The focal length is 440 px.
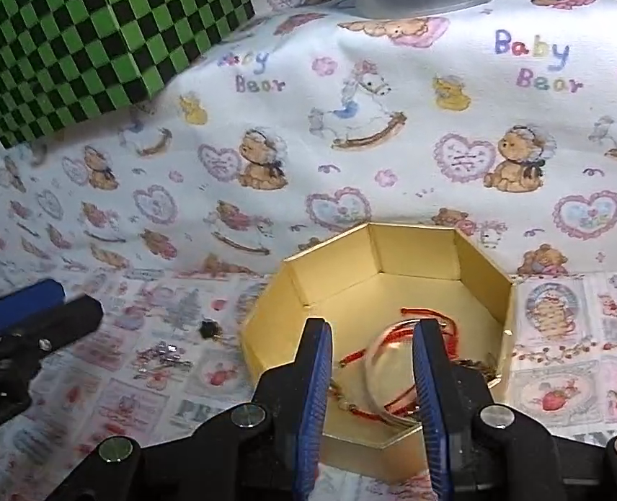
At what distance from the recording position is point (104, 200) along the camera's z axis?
0.303 metres

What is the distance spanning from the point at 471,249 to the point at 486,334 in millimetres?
43

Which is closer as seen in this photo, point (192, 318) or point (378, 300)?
point (378, 300)

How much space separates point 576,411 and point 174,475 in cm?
16.2

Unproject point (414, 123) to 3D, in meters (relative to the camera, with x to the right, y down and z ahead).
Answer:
(0.048, -0.057, 0.190)

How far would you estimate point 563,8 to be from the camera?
0.443ft

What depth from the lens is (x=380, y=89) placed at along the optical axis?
0.183m

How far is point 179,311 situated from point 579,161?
258 mm

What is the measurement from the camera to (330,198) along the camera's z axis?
0.764 ft

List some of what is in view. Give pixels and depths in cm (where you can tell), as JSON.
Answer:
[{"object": "chain", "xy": [164, 355]}, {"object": "red cord bracelet", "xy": [452, 345]}, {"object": "gold octagonal box", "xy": [380, 265], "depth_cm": 25.2}, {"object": "gold bangle", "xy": [384, 380]}]

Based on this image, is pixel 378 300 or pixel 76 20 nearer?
pixel 76 20

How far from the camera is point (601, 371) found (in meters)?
0.160

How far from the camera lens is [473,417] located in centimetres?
7.8

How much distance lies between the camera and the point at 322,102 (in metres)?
0.196

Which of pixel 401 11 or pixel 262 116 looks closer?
pixel 401 11

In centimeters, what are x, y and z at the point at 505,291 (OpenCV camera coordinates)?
(8.7, 1.9, 18.2)

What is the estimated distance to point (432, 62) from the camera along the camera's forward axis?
162 mm

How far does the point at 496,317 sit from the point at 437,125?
9.9 cm
